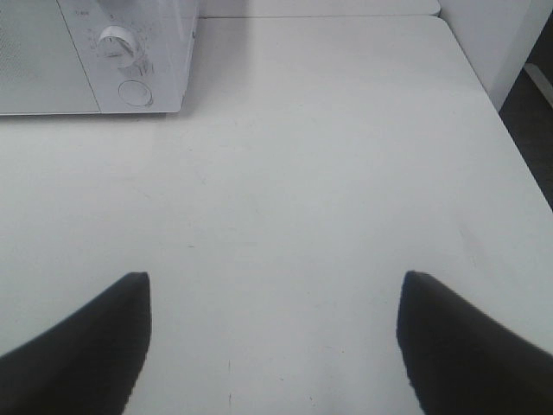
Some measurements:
How far is the knob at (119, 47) from the closed-fingertip point along each camera axis (x right, y down, z forward)? Report x, y, z in cm, measured from the fingertips.
=> (-15.3, -17.1, 30.5)
Output the position of the small round button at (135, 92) minus the position of the fingertips, along camera axes x right, y down, z forward, in cm.
=> (-15.9, -14.2, 36.8)
